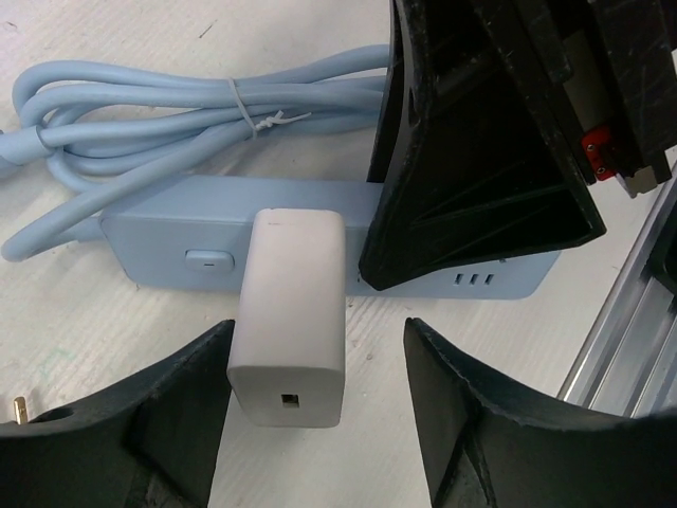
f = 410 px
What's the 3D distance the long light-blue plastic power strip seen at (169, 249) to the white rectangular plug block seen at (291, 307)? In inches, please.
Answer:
2.6 inches
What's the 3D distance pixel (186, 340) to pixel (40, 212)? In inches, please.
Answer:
3.3 inches
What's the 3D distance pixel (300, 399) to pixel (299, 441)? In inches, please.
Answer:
3.3 inches
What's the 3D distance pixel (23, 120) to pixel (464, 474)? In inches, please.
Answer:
7.8 inches
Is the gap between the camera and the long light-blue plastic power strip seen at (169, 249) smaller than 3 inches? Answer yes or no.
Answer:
no
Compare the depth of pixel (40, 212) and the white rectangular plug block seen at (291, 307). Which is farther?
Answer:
pixel (40, 212)
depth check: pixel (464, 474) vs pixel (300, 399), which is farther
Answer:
pixel (300, 399)
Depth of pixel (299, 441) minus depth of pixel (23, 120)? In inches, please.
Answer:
1.5 inches
